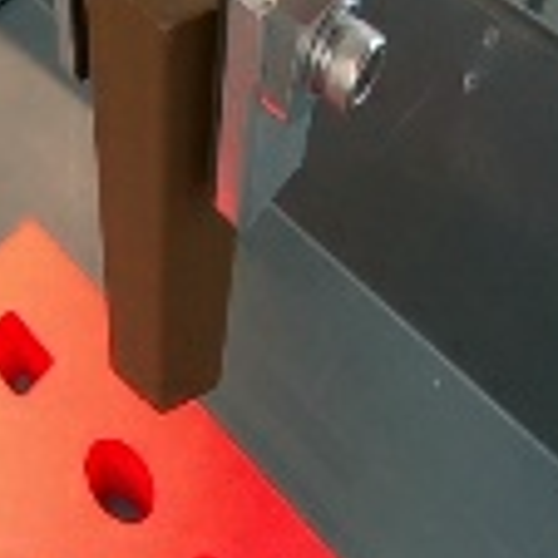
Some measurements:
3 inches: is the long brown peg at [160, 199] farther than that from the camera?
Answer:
Yes.
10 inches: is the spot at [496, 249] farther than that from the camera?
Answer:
Yes.
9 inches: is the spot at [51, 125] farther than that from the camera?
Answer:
Yes.
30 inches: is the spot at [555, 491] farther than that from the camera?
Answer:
No.
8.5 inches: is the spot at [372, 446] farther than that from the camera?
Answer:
Yes.
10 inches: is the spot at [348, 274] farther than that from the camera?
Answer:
Yes.
